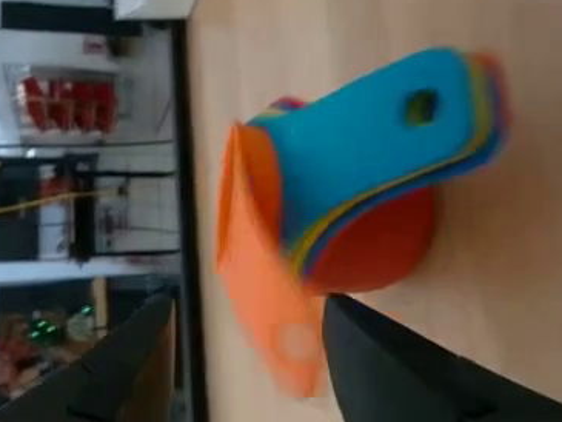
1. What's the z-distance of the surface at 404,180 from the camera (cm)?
13.1
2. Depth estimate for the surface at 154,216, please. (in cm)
340.9
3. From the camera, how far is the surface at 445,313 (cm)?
19.5
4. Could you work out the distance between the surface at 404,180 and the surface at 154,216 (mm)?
3404
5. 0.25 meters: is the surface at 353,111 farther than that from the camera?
No.
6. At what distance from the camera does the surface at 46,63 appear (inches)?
174.3
